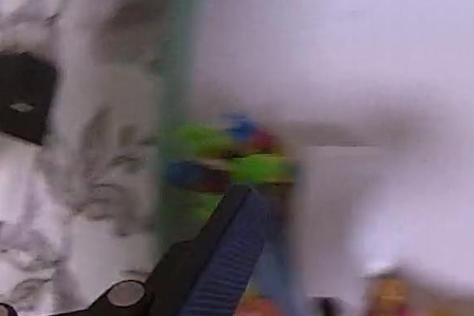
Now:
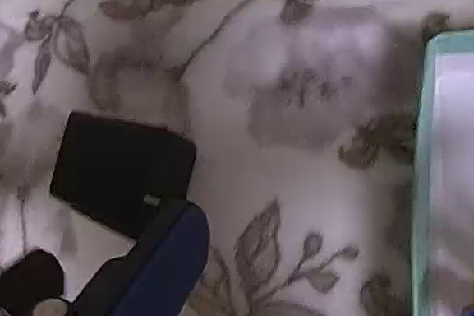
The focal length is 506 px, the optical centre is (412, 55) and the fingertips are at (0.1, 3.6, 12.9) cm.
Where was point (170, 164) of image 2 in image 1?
[38, 79]
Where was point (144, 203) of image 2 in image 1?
[13, 110]
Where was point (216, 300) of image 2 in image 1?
[66, 185]
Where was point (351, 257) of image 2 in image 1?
[151, 145]
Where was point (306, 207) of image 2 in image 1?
[126, 108]
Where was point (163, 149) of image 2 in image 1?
[30, 68]
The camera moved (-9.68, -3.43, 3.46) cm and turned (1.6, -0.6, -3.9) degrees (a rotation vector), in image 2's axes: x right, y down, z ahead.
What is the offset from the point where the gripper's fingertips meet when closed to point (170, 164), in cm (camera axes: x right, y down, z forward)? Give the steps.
Match in image 1: (38, 79)
Lens distortion: too large to triangulate
Depth by eye ≈ 16.7 cm
Right of the camera ≈ -8.9 cm
Down from the camera ≈ 4.0 cm
From the fingertips = (right, down, depth) - fingertips = (-8.9, 4.0, 16.7) - (0.1, 3.6, 12.9) = (-9.0, 0.4, 3.8) cm
Between the fingers? no
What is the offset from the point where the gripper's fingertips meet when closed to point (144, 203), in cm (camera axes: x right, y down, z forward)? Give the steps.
Match in image 1: (13, 110)
Lens distortion: too large to triangulate
Depth by eye ≈ 15.3 cm
Right of the camera ≈ -9.4 cm
Down from the camera ≈ 5.2 cm
From the fingertips = (right, down, depth) - fingertips = (-9.4, 5.2, 15.3) - (0.1, 3.6, 12.9) = (-9.5, 1.6, 2.4) cm
Between the fingers? no
